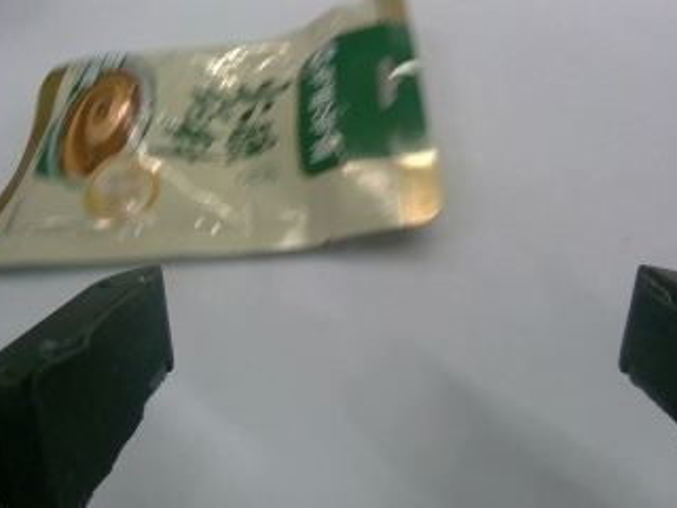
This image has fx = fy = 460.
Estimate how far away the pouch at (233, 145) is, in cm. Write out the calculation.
Physical size ≈ 17.7 cm
Edges: (1, 194), (423, 106)
Size in the image = sqrt((423 - 1)^2 + (194 - 106)^2) = 431 px
Depth = focal length * physical size / size in the image = 460 * 17.7 / 431 = 18.9 cm
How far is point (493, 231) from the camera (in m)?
0.178
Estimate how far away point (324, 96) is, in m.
0.188
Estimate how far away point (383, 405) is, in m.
0.146
